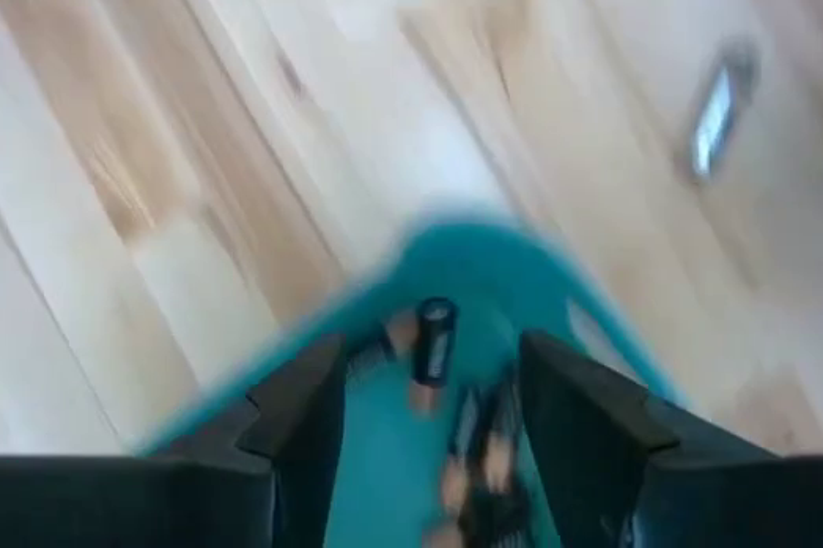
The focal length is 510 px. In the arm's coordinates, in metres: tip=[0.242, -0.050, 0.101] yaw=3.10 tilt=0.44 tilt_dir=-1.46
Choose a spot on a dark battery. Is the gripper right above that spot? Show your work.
Dark battery: pixel (430, 342)
Going straight down, the gripper lands at: (422, 332)
Error right in the image ~ 0.003 m
Error up in the image ~ -0.003 m
Image right, in the arm's axes = (cos(yaw), sin(yaw)) = (cos(3.10), sin(3.10)) = (-0.999, 0.042)
Image up, in the arm's axes = (-sin(yaw), cos(yaw)) = (-0.042, -0.999)
Move = error right * image right + error up * image up = 0.003 * (-0.999, 0.042) + (-0.003) * (-0.042, -0.999) = (-0.003, 0.003) m
Target = tip + move = (0.242, -0.050) + (-0.003, 0.003) = (0.239, -0.047) m
Length of the move = sqrt((-0.003)**2 + 0.003**2) = 0.004 m
Lined up (within 0.02 m)? 0.004 < 0.02, so yes
